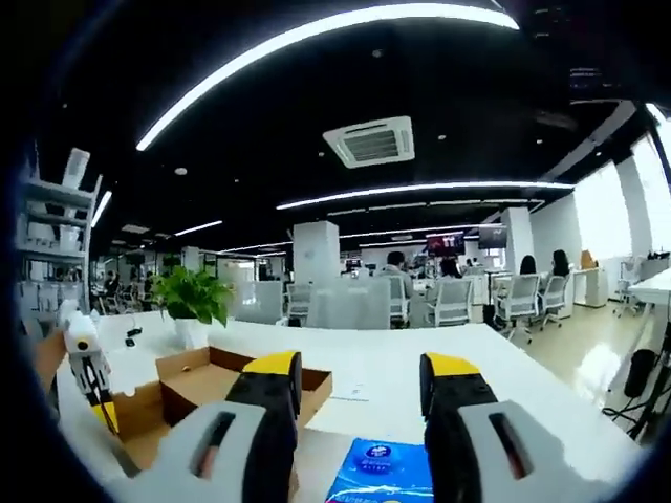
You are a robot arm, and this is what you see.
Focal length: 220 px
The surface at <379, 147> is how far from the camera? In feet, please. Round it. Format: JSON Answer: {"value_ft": 8}
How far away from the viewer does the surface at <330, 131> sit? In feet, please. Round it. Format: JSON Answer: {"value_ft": 7}
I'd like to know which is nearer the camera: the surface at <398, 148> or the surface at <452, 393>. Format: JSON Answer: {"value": "surface at <452, 393>"}
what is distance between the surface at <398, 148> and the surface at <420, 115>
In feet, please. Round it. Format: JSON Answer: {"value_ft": 2}
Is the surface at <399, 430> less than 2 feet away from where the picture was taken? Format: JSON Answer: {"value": true}
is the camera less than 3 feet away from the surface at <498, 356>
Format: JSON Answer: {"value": true}
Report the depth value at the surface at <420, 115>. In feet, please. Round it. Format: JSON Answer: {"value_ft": 7}
